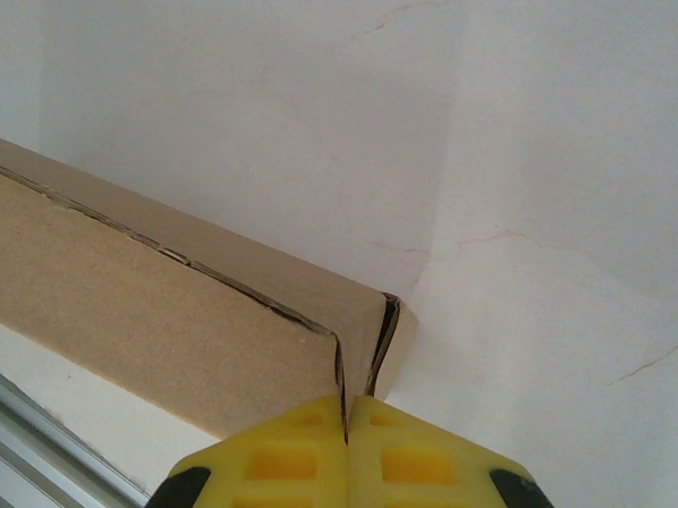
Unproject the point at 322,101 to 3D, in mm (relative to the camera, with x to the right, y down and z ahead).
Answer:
(-11, -104, 305)

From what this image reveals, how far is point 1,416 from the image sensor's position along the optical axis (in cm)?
31.9

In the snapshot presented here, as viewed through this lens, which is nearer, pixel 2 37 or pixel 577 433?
pixel 577 433

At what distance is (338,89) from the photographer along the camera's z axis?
304mm

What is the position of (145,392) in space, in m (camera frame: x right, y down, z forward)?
(-0.051, 0.036, 0.116)

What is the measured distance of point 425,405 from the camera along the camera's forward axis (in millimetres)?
266

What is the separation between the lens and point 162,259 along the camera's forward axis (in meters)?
0.116

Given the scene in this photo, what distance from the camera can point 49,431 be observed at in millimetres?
312

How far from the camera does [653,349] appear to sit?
0.248 meters

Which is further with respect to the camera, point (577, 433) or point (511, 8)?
point (511, 8)

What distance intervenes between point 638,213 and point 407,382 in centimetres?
16.9

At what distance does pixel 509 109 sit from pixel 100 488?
1.210 feet

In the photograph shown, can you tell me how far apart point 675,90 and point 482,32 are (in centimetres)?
12.1

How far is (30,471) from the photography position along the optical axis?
1.013ft

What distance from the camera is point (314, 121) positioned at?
30.4 cm

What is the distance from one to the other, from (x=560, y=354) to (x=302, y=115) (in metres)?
0.223

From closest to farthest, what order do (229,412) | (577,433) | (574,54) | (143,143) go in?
(229,412) < (577,433) < (574,54) < (143,143)

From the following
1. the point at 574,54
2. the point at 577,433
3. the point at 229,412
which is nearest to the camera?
the point at 229,412

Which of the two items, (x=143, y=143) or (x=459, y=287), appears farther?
(x=143, y=143)

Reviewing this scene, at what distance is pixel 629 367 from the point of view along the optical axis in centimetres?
24.9

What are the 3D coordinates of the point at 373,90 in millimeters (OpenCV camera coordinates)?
(23, -110, 299)

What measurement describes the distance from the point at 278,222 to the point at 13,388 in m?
0.230

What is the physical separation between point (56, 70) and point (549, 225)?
379 millimetres
